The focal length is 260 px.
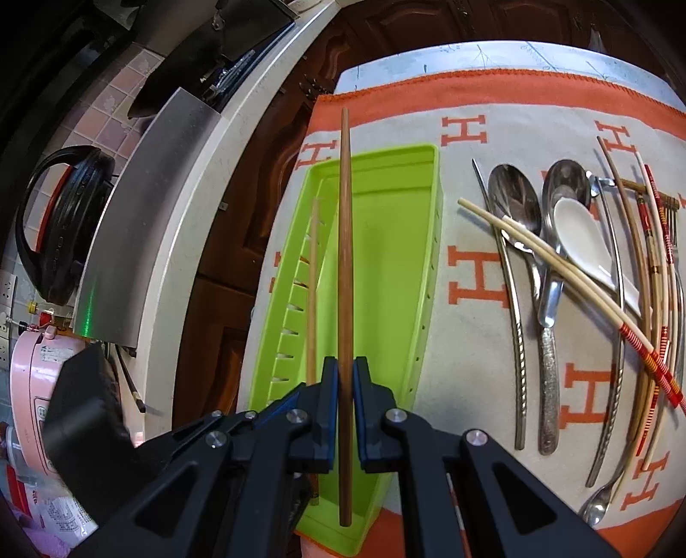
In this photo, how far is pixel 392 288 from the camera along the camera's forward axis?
0.199 metres

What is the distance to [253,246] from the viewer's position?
351 mm

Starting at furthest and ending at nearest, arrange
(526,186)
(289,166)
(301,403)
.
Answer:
(289,166) → (526,186) → (301,403)

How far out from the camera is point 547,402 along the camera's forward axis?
121 mm

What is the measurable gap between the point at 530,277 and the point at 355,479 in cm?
19.9

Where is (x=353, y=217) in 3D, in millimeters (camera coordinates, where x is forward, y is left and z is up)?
(234, -9, 72)

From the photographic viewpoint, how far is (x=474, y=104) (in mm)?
197

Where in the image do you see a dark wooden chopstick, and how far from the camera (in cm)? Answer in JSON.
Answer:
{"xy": [344, 266], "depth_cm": 12.2}

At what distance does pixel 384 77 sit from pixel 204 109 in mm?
269

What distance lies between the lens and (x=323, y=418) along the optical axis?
0.264 feet

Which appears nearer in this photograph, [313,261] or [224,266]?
[313,261]

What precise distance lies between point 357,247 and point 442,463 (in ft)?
0.625

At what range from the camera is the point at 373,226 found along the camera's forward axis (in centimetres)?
22.1

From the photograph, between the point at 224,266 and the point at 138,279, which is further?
the point at 224,266

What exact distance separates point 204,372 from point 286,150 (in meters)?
0.359

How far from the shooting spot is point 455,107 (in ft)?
0.680

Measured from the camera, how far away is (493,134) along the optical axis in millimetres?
181

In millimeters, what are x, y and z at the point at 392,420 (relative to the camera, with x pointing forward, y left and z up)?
(75, -15, -39)
